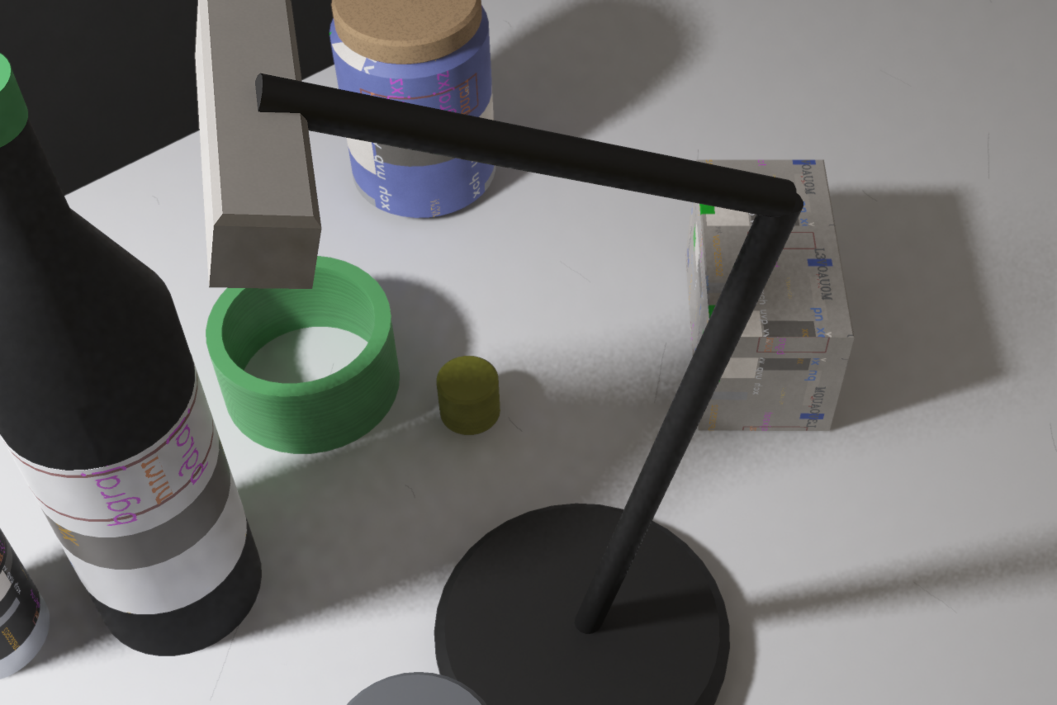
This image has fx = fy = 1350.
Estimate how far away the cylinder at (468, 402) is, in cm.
67.5
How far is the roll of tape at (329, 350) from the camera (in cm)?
65.3
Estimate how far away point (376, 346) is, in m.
0.66
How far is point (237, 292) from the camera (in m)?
0.69
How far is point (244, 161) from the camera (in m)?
0.33
